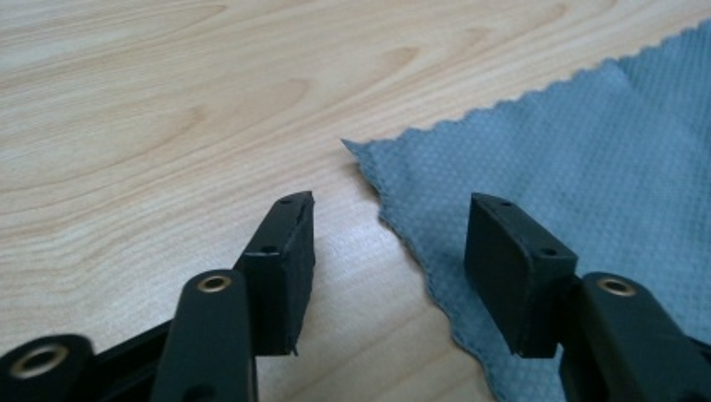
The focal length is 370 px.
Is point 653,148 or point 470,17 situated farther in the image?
point 470,17

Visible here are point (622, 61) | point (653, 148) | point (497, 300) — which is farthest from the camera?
point (622, 61)

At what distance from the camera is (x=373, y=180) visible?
12.2cm

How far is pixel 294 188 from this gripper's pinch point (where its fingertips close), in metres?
0.034

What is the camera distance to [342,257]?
111 mm

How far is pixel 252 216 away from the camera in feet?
0.383

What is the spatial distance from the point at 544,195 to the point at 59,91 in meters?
0.187

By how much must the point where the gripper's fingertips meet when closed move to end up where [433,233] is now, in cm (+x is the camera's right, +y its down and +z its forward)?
(1.5, 0.3, 0.2)

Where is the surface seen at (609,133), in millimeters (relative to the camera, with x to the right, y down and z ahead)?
(97, -26, 138)

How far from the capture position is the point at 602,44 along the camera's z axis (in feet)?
0.538

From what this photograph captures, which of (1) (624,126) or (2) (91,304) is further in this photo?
(1) (624,126)

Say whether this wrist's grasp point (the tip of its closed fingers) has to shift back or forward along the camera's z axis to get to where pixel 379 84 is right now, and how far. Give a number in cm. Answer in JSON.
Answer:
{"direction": "forward", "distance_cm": 3.4}

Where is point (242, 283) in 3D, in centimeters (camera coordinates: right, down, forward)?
(-2.0, 1.5, 6.5)

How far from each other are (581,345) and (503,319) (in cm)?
1.6

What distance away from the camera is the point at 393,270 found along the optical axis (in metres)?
0.109

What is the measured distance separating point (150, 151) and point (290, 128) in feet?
0.165

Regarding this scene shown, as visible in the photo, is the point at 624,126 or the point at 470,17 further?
the point at 470,17

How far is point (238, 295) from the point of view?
0.062 meters

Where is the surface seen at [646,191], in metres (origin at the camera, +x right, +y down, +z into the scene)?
(0.100, -0.003, 0.125)

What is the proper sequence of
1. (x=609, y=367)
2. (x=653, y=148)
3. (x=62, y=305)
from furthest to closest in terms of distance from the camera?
(x=653, y=148)
(x=62, y=305)
(x=609, y=367)

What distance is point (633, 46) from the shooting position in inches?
6.46

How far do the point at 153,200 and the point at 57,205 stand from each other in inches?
1.20

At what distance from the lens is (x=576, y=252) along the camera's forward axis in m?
0.113

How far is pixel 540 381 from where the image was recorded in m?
0.089

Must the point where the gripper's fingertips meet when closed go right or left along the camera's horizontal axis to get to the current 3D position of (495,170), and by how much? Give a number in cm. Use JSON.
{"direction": "right", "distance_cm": 4.0}

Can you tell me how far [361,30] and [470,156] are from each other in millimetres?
80

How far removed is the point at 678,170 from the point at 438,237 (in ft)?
0.306
